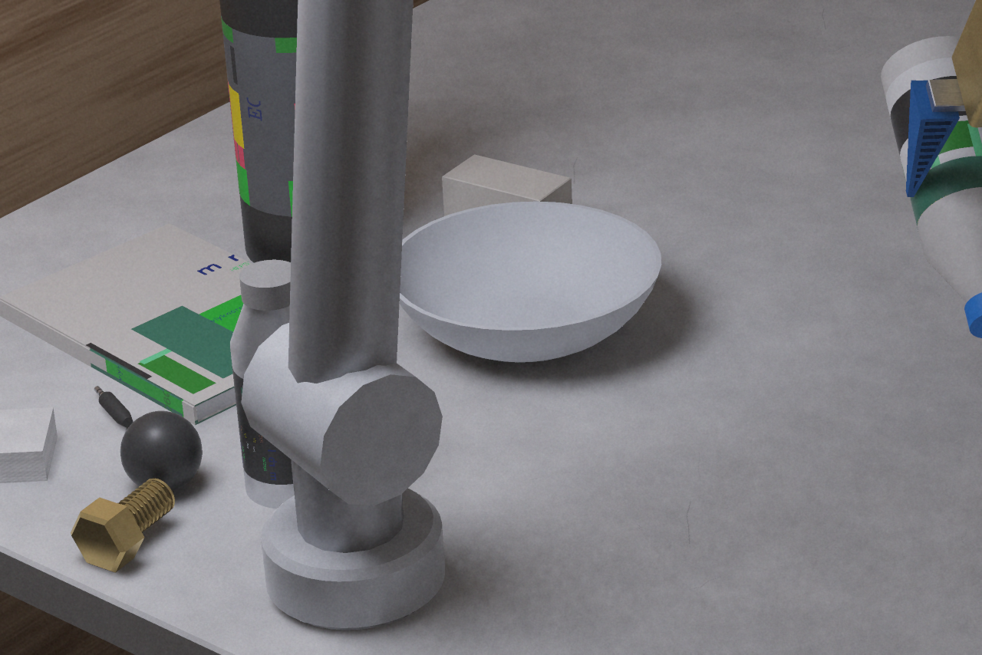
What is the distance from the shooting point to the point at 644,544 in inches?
53.52

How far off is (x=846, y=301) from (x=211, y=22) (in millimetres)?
644

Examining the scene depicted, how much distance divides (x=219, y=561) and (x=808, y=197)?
1.664ft

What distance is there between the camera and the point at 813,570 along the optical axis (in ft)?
4.37

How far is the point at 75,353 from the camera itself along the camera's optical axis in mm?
1553

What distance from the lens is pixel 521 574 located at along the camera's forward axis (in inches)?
52.82

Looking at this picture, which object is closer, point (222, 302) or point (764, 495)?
point (764, 495)

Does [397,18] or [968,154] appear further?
[968,154]

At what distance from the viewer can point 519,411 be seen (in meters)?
1.48

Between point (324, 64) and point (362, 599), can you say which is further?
point (362, 599)

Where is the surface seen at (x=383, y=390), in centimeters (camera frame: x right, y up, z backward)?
(-5.0, -2.9, -125.5)

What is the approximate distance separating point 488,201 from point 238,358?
314mm

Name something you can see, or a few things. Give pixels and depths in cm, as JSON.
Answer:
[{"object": "plug", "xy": [114, 407], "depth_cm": 148.6}, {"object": "book", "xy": [145, 317], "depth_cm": 156.7}]

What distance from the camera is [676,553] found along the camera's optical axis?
1351 millimetres

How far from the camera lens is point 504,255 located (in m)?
1.60

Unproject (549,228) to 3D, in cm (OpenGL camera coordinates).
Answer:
(3.5, 5.8, -160.2)

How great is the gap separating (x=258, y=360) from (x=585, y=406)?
24.9 cm

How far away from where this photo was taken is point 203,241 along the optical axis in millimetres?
1649
